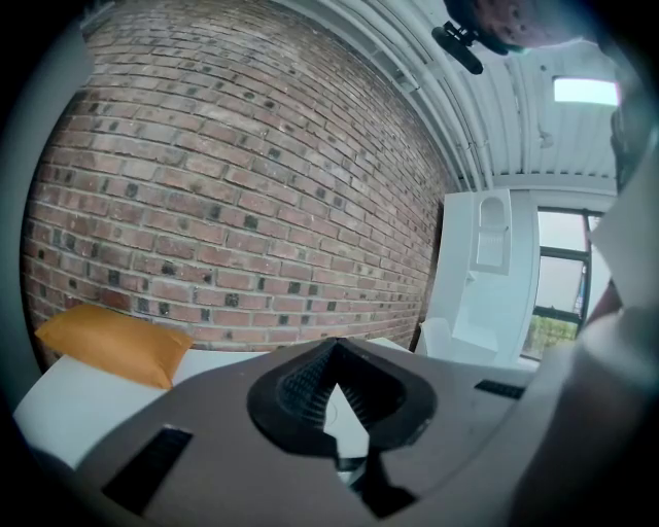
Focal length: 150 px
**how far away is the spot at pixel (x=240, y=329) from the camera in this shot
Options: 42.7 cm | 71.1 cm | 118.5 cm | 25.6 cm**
42.7 cm

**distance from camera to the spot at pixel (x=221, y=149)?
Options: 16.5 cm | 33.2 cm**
33.2 cm

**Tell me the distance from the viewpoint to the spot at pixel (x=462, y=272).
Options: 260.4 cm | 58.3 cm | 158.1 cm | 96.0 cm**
96.0 cm

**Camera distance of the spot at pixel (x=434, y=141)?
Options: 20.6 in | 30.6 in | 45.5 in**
45.5 in

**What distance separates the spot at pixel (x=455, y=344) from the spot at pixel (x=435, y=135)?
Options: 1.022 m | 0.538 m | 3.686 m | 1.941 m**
1.941 m

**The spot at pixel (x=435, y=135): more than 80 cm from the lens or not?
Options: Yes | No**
Yes

